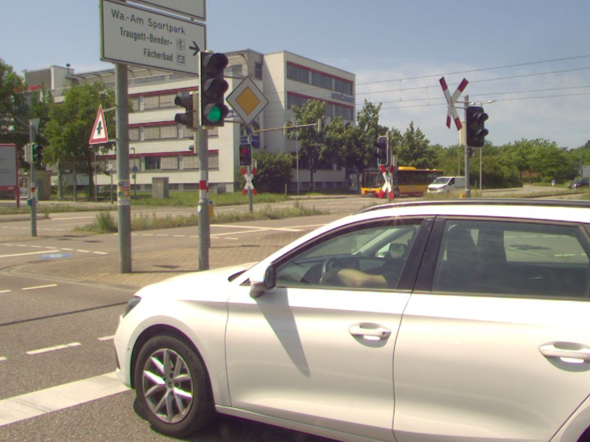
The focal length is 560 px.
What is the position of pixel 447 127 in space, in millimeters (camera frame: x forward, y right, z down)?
(13089, 3631, -2134)

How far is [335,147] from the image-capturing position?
189 feet

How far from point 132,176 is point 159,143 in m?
5.23

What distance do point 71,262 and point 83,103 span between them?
4069 cm

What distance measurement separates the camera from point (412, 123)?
72.6m

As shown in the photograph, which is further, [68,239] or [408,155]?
[408,155]

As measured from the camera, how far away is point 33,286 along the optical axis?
9.35 metres

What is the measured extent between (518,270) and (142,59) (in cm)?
857

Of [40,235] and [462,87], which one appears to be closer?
[462,87]

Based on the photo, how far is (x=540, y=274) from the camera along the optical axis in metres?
3.59

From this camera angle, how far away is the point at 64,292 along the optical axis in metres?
8.76

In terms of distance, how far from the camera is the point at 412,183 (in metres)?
57.7

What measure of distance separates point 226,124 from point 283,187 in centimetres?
4661

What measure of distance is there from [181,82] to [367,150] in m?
23.0

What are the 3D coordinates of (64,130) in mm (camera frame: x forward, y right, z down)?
(52823, -21291, -8131)

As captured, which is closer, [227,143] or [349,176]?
[227,143]

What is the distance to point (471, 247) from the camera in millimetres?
2950

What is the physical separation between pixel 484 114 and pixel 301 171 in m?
50.3

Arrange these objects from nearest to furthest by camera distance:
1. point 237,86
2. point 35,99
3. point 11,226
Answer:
point 237,86 → point 11,226 → point 35,99

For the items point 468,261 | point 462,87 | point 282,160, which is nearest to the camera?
point 468,261

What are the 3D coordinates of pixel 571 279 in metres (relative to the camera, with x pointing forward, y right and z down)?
(3.61, 1.81, 0.37)

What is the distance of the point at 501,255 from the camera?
10.1ft

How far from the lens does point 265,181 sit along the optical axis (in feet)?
180
